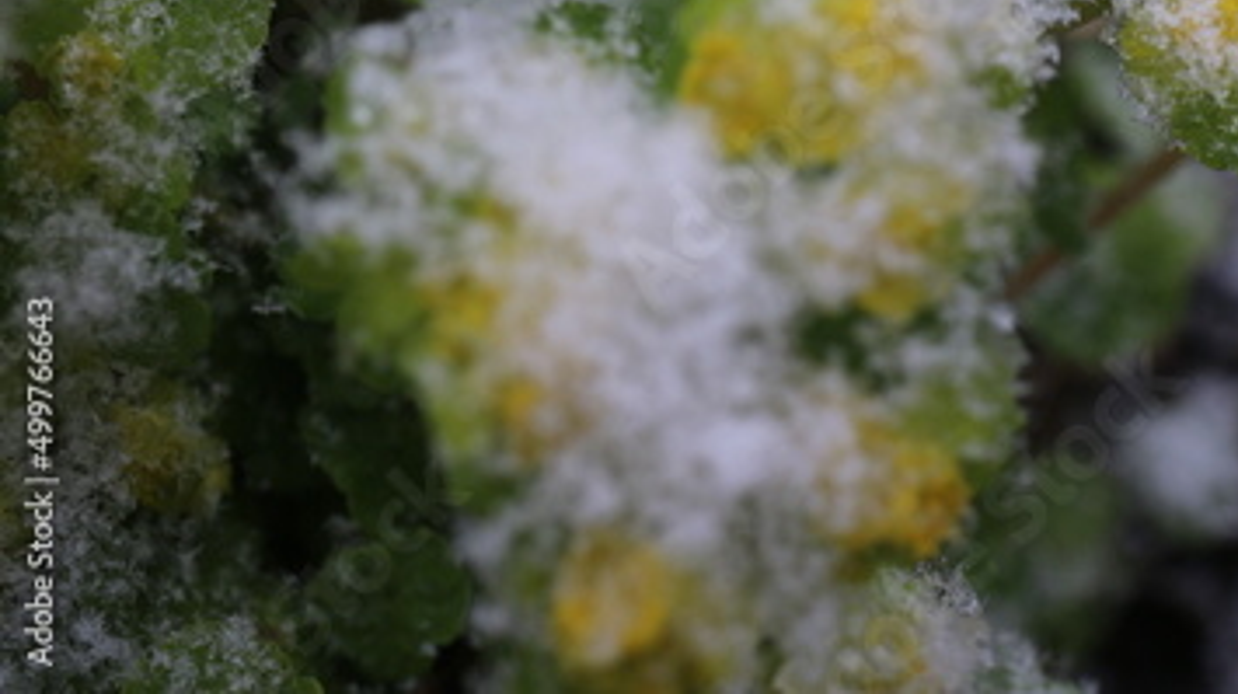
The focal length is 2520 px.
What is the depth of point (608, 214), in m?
0.089
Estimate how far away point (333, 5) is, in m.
0.123
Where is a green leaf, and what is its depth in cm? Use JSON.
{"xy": [1131, 277], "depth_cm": 13.3}
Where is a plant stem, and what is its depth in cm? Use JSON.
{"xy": [1096, 217], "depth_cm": 12.5}
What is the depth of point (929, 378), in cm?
9.1
